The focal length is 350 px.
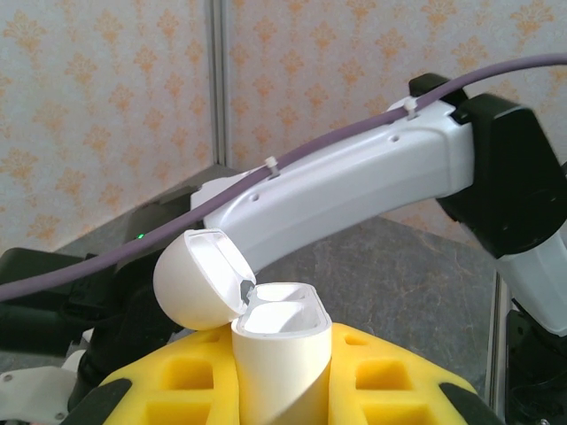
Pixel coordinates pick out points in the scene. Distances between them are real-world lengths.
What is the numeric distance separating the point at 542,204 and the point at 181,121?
2.530 feet

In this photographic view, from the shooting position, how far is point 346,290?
22.93 inches

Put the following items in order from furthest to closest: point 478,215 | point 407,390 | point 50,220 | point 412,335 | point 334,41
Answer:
1. point 334,41
2. point 50,220
3. point 412,335
4. point 478,215
5. point 407,390

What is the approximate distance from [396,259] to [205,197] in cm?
51.1

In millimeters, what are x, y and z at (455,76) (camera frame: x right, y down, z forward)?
(326, -252, 638)

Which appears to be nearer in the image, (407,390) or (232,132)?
(407,390)

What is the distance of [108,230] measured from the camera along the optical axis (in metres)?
0.687

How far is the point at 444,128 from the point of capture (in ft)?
0.671

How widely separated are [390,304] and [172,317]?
54.7 cm

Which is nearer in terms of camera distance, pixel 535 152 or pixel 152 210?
pixel 535 152

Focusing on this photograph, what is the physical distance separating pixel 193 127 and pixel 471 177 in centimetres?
77.2

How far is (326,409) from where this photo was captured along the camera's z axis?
0.068 meters

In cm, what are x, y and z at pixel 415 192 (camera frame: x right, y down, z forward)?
(8.7, -1.3, 22.2)

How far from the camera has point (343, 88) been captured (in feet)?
2.462

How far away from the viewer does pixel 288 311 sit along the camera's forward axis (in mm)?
72

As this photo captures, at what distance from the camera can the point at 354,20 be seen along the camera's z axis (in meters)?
0.678

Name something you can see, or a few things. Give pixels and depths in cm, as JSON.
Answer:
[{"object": "white charging case", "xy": [282, 354], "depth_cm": 6.3}]

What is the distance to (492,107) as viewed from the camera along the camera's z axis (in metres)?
0.193
